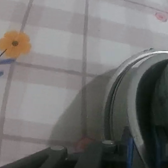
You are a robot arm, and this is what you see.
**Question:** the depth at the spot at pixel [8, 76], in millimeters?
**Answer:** Maybe 218 mm.

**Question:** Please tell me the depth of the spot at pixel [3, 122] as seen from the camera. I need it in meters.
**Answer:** Somewhere near 0.193 m.

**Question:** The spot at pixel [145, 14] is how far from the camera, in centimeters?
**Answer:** Estimated at 33.3 cm.

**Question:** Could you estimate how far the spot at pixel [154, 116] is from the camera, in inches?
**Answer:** 6.3 in or so.

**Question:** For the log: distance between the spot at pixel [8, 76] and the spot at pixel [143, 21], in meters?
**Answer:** 0.206 m

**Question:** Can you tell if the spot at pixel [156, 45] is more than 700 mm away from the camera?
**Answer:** No

